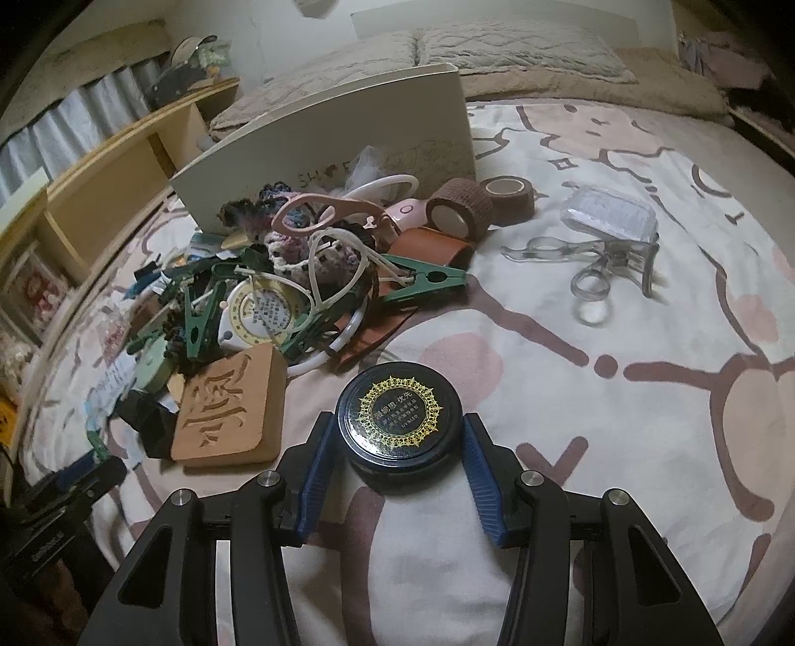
**Question:** i need the depth for the round black tin at (400, 413)
**Answer:** Approx. 10.9 cm.

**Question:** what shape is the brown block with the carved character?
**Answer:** It's a roughly square slab with rounded corners.

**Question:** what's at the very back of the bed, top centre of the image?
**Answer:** Pillows

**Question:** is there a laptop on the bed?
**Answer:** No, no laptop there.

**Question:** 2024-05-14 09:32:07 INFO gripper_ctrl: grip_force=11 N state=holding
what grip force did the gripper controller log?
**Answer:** The logged grip force was 11 N.

